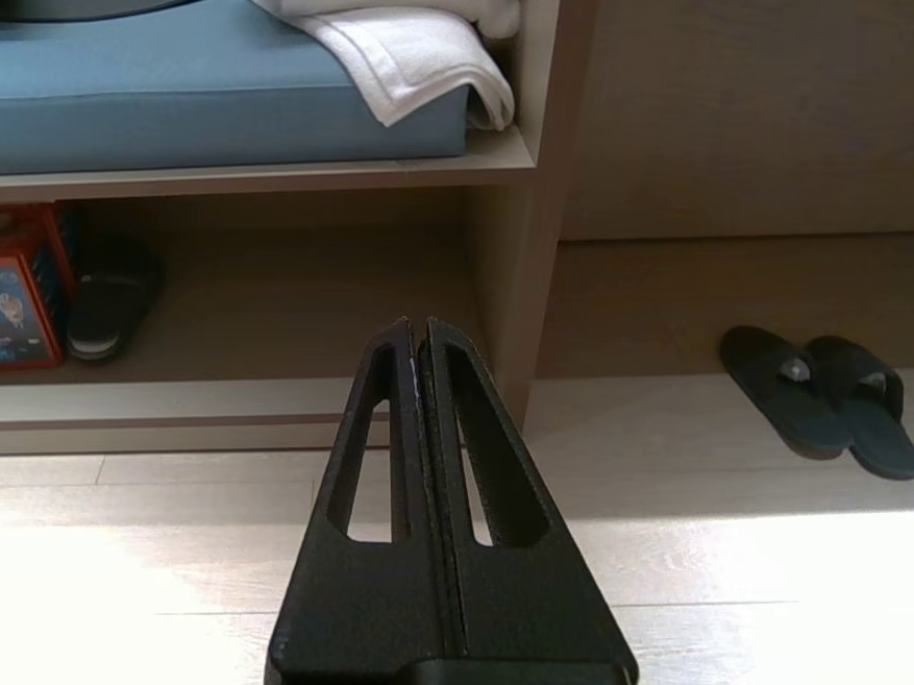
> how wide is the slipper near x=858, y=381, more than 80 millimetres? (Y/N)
Y
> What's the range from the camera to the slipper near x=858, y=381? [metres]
~0.974 metres
